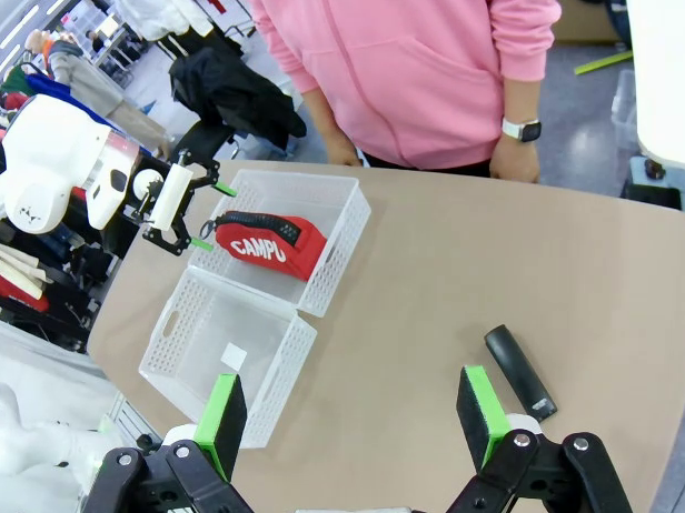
[request] Tell me the distance from the viewpoint to the black stapler seen at [519, 372].
[reply] 399 millimetres.
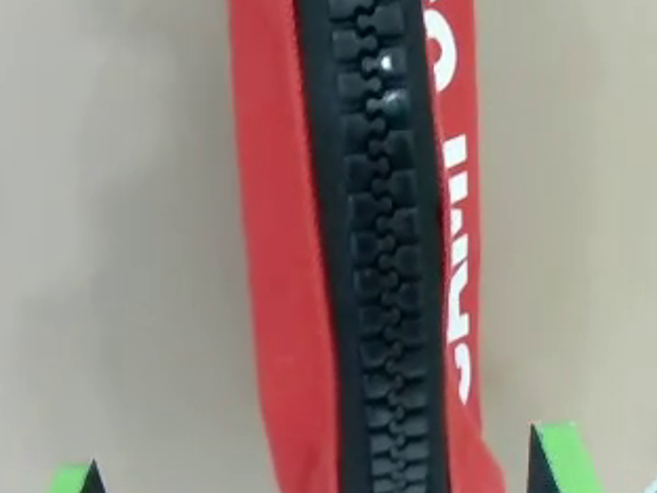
[request] Tell me the distance from the viewpoint to the pouch seen at [375, 190].
[reply] 158 millimetres.
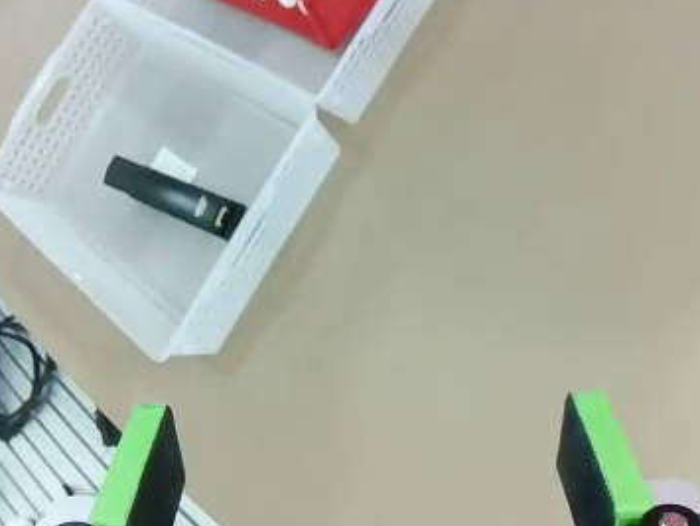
[request] Tell me the distance from the viewpoint to the spot at pixel [30, 144].
[reply] 633 millimetres.
